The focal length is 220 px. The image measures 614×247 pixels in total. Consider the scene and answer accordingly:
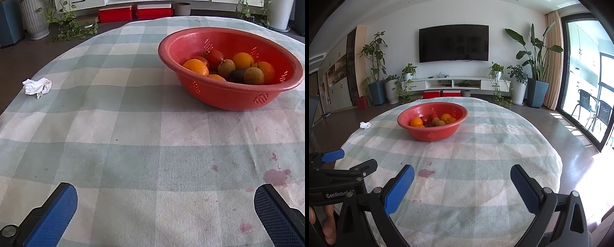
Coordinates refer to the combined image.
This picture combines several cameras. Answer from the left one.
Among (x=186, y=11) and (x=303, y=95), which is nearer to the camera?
(x=303, y=95)

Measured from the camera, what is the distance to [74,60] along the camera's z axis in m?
0.398

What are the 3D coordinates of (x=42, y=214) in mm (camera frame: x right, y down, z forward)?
(-45, 37, 75)

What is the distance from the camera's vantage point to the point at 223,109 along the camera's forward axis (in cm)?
26.7

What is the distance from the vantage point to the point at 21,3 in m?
1.667

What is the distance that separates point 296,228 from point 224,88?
161 mm

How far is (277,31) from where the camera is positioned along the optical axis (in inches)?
70.04

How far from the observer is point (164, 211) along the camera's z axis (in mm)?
177

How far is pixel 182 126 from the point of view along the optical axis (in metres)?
0.251

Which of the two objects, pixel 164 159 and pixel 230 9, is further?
pixel 230 9

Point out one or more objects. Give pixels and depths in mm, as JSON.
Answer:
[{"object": "crumpled white tissue", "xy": [37, 87], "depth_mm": 308}, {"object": "checked green-and-white tablecloth", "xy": [137, 145], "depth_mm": 236}, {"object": "red plastic bowl", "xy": [256, 99], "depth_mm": 223}]

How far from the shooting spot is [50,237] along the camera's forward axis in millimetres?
73

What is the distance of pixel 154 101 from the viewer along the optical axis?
11.32 inches

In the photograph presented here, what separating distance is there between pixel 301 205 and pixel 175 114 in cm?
17.9

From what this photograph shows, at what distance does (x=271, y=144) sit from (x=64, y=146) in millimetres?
240

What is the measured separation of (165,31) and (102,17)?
1.849m

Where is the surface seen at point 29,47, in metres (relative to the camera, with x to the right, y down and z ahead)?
(-1.275, -0.777, 1.867)
